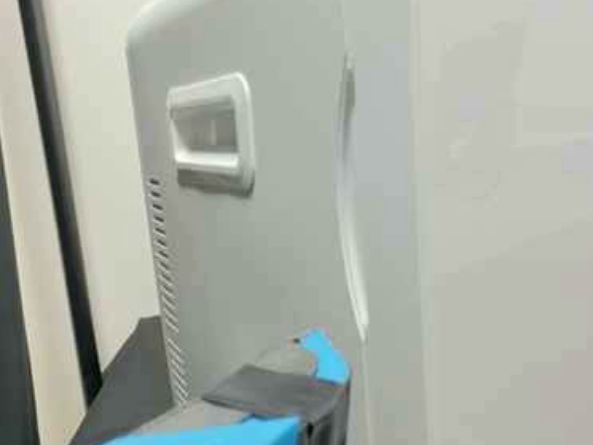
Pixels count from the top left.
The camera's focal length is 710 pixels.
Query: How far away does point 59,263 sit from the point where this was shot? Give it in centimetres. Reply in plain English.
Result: Point 59,263 appears at a camera distance of 113.1 cm.
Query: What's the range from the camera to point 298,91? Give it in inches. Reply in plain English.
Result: Point 298,91 sits 9.8 in from the camera.
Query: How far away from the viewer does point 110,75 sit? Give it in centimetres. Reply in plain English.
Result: Relative to the camera, point 110,75 sits at a depth of 108.4 cm.
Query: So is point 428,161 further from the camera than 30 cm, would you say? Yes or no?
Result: no
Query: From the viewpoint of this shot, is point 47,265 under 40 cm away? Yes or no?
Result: no
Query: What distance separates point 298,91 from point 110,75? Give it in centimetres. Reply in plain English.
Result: Measured in 3D, the distance from point 298,91 to point 110,75 is 89.9 cm.
